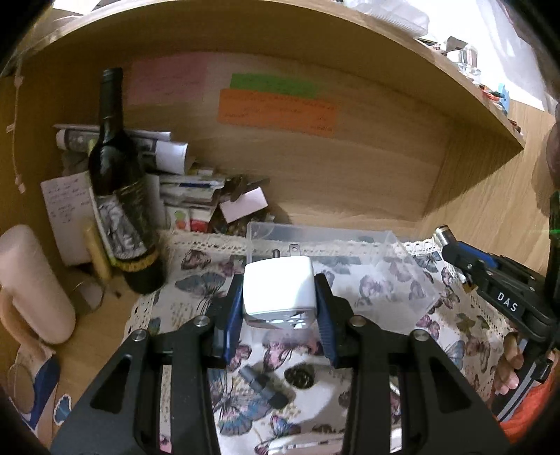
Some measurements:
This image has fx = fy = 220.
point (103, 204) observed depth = 172 millimeters
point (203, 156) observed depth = 355 millimeters
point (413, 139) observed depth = 379 millimeters
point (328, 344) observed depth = 72 millimeters
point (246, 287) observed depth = 102 millimeters
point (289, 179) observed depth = 404 millimeters
